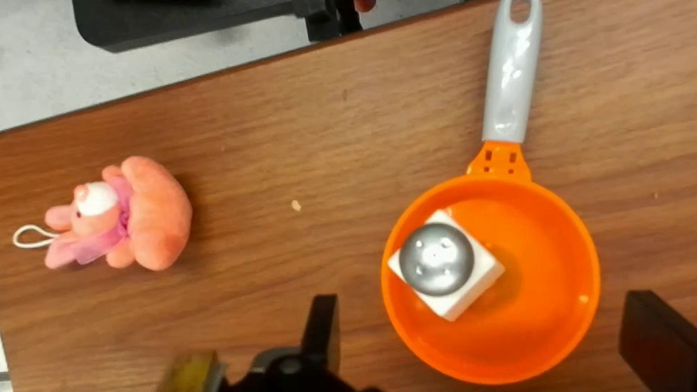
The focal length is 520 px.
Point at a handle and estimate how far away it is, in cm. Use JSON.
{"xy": [517, 36], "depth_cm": 20.9}
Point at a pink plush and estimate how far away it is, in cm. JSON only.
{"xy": [124, 219], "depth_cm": 25.2}
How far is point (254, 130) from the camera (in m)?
0.26
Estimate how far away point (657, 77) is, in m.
0.23
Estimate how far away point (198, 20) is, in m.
0.31
